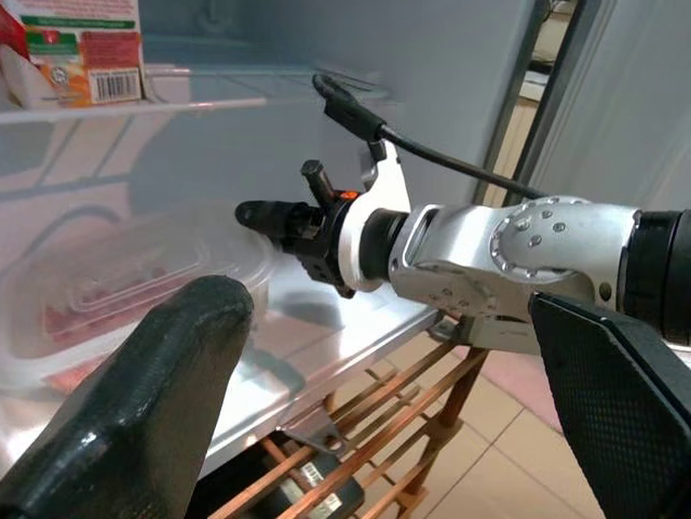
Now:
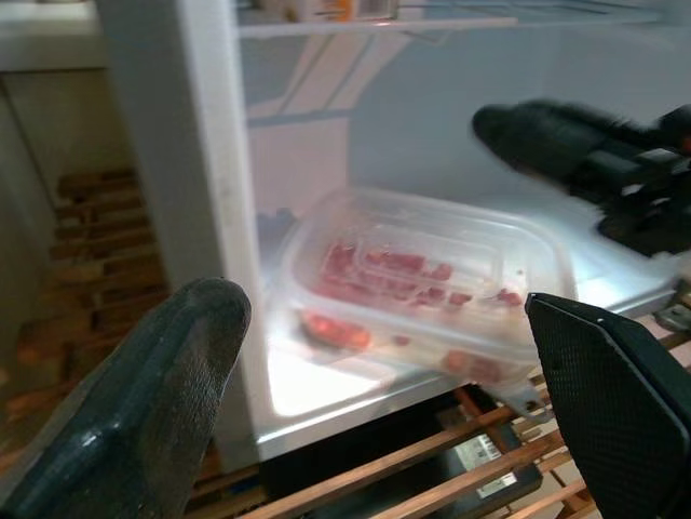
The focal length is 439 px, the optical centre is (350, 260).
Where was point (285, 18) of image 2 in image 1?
[14, 102]
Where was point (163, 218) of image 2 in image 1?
out of view
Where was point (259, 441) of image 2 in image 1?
out of view
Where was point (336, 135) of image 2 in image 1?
[113, 201]
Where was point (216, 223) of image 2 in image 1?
out of view
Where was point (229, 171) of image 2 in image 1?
out of view
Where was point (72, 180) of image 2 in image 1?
out of view
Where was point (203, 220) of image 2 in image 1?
out of view
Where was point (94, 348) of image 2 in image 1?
out of view
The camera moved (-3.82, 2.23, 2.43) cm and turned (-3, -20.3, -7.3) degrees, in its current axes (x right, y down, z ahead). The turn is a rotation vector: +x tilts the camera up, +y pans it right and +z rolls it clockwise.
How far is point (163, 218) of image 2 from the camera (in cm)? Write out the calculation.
Match in image 1: out of view, so can't triangulate
Depth by eye ≈ 14.6 cm
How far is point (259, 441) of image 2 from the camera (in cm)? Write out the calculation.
Match in image 1: out of view, so can't triangulate
Depth by eye ≈ 23.9 cm
